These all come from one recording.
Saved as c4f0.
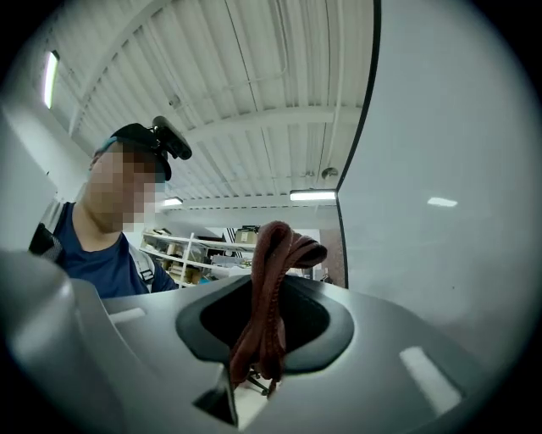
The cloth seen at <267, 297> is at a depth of 0.3 feet.
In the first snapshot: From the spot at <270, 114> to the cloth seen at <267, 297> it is 5.8 feet.
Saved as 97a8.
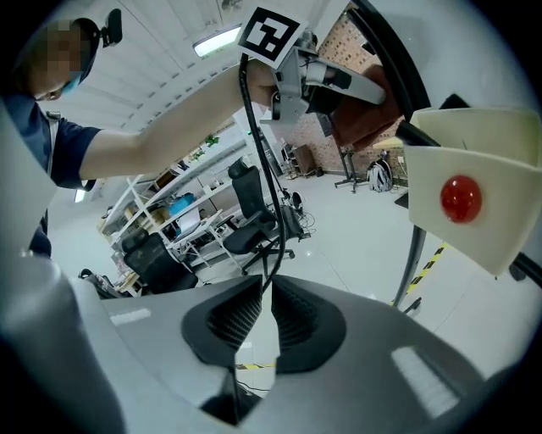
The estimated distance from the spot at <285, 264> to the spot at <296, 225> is 1.5 feet.
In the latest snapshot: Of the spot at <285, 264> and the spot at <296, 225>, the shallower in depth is the spot at <285, 264>.
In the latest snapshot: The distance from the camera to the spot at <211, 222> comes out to 4.1 feet.
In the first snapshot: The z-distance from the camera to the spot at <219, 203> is 10.0 feet.
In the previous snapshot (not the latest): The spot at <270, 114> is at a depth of 4.3 feet.
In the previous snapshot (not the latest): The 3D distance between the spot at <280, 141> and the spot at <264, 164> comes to 1.6 feet.
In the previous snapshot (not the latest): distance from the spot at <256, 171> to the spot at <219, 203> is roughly 4.4 feet
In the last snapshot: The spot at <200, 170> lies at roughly 5.2 feet from the camera.
